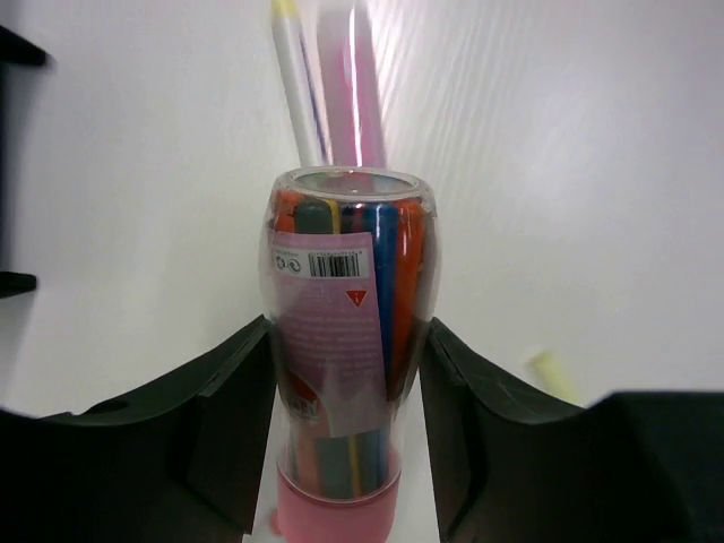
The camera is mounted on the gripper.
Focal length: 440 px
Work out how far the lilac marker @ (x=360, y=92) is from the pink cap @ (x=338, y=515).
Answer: Approx. 7.0 in
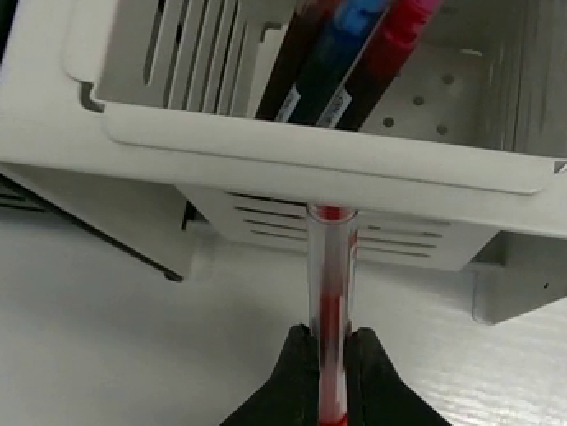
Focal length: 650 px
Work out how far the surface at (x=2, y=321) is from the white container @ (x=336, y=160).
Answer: Approx. 7.0 in
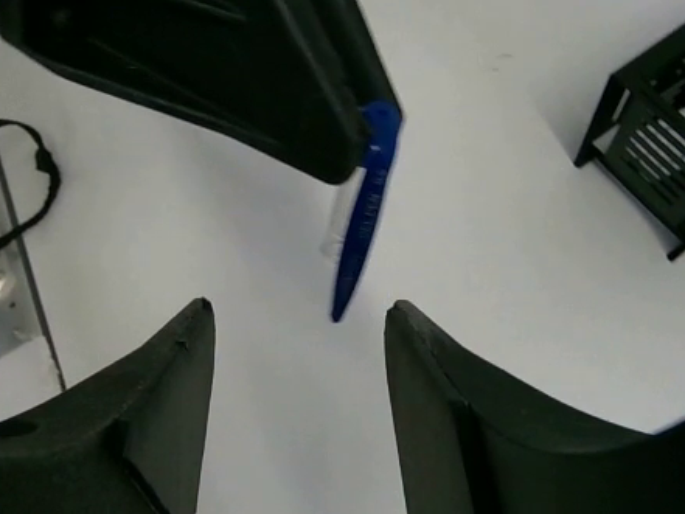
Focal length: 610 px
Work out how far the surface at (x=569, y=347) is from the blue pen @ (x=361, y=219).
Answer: Approx. 15.1 in
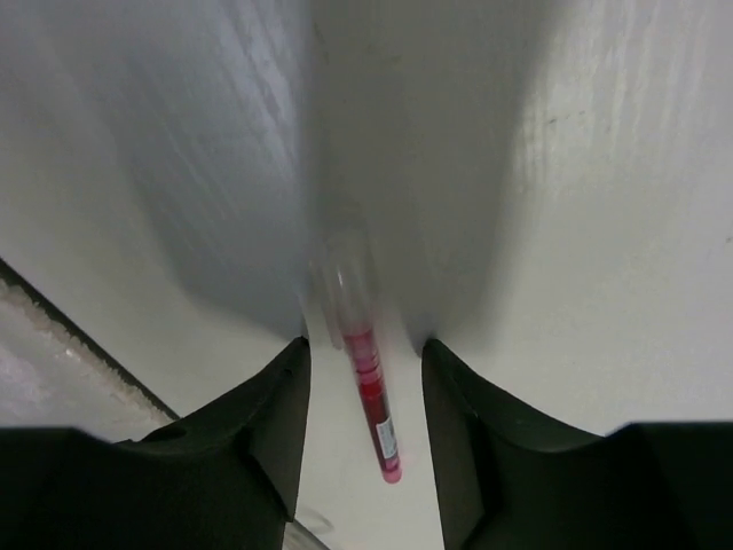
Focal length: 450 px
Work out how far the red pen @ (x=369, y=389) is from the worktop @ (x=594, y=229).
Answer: Approx. 3.5 in
